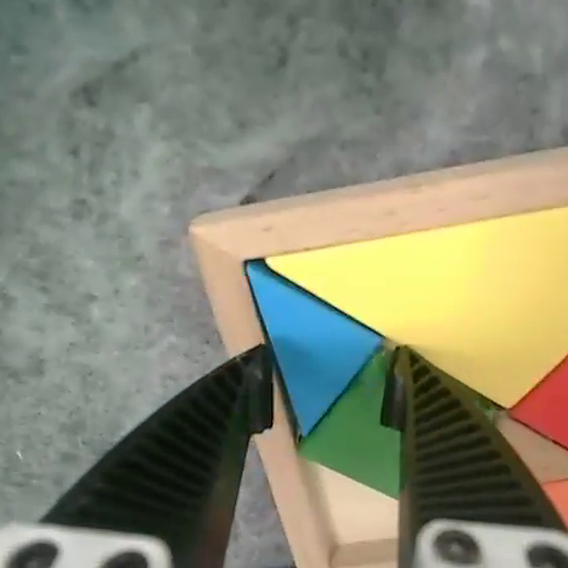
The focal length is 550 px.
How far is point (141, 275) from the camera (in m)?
0.134
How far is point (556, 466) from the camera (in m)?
0.151
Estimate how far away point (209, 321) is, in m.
0.140
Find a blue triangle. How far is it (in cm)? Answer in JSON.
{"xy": [322, 348], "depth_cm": 13.2}
